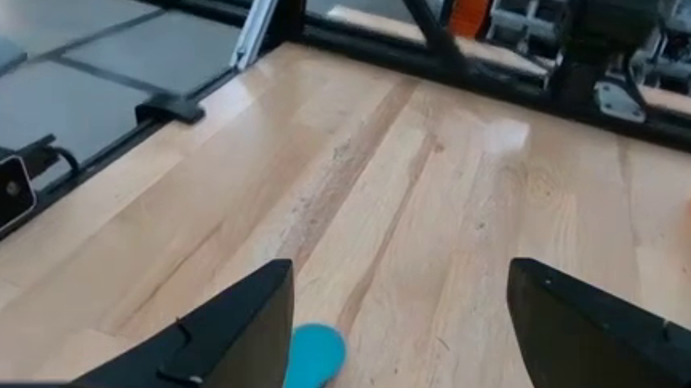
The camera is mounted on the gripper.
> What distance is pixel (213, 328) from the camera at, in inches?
2.9 in
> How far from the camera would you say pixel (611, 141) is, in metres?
0.571 m
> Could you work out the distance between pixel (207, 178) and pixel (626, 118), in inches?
18.3 in
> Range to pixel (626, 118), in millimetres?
579 mm
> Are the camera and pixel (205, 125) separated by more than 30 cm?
yes
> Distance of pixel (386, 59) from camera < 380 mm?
no
